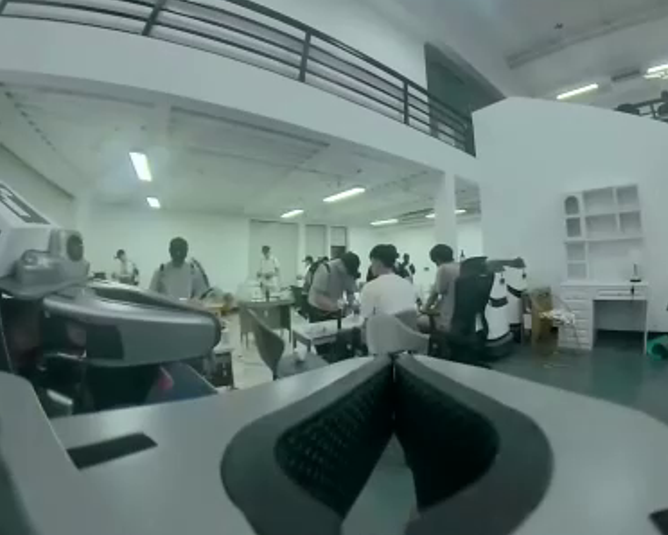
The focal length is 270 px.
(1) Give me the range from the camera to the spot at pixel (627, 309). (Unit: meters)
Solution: about 2.280 meters
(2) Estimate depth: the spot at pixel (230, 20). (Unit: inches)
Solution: about 85.9 inches
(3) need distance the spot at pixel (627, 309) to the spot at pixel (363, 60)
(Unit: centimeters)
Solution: about 483.4 centimeters
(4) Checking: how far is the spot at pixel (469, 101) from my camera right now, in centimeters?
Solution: about 566.6 centimeters
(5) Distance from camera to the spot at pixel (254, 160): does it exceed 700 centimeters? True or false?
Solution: false
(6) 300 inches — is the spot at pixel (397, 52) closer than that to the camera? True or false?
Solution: true
